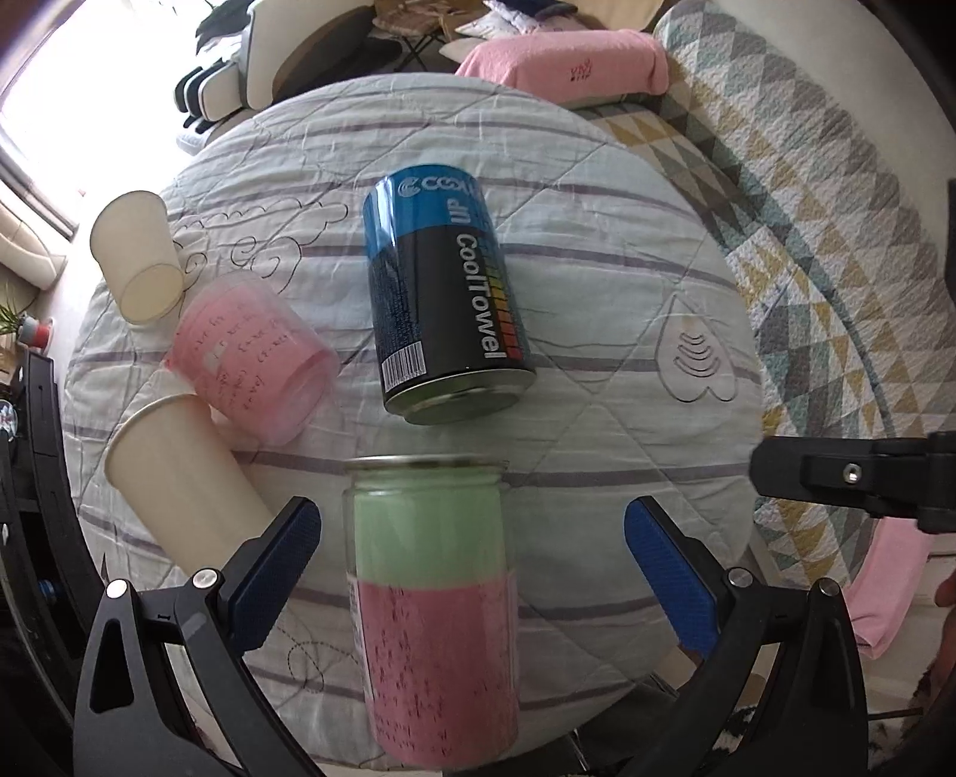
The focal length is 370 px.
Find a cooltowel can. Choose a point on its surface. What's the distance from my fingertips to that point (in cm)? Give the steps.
Where the fingertips would meet: pixel (469, 489), depth ~ 13.1 cm
Cooltowel can: pixel (446, 299), depth ~ 12.9 cm
Forward = object depth - fingertip depth = 12.9 - 13.1 = -0.2 cm
Right of the fingertips ~ -0.8 cm
Down from the fingertips ~ -6.8 cm
Total distance = sqrt(forward**2 + right**2 + down**2) = sqrt((-0.2)**2 + (-0.8)**2 + (-6.8)**2) = 6.8 cm
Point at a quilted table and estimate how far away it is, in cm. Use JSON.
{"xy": [598, 359], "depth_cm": 18.5}
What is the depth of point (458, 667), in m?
0.10
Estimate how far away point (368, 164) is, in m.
0.22
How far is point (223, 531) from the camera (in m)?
0.12
